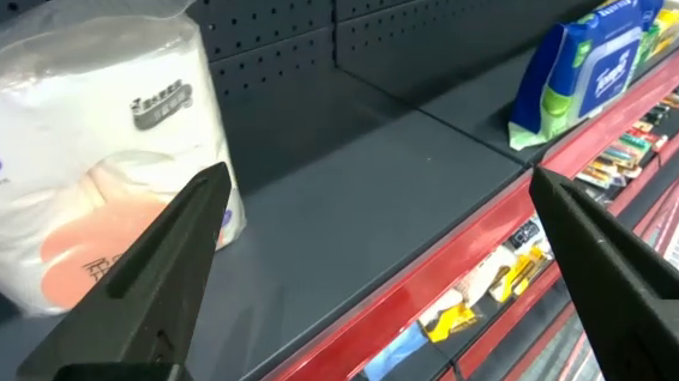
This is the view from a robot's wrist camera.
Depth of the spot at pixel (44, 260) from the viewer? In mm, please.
241 mm.

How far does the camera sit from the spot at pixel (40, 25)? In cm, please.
19.9 cm.

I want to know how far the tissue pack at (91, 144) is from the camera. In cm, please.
21.4 cm.

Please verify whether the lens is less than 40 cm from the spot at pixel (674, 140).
Nope.

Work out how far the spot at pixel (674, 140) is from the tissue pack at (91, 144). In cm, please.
135.6 cm.

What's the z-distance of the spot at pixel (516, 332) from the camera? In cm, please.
103.8 cm.

